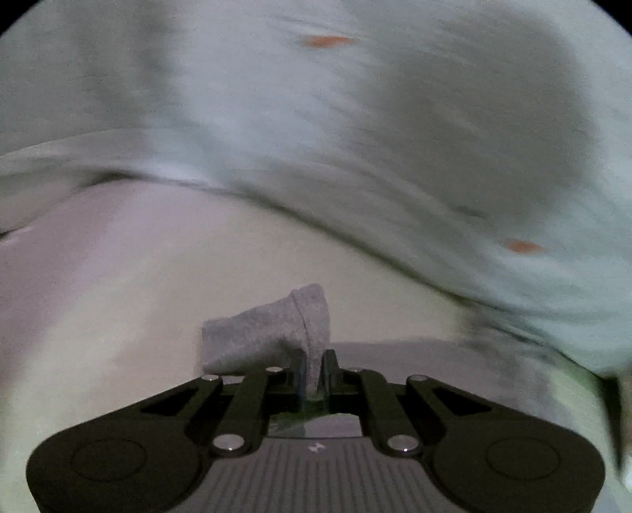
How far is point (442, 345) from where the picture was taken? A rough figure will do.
That's 0.42 m.
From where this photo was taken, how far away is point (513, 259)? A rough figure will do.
Around 0.42 m.
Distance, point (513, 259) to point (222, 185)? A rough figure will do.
Roughly 0.51 m in a straight line.
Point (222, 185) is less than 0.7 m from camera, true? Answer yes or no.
Yes.
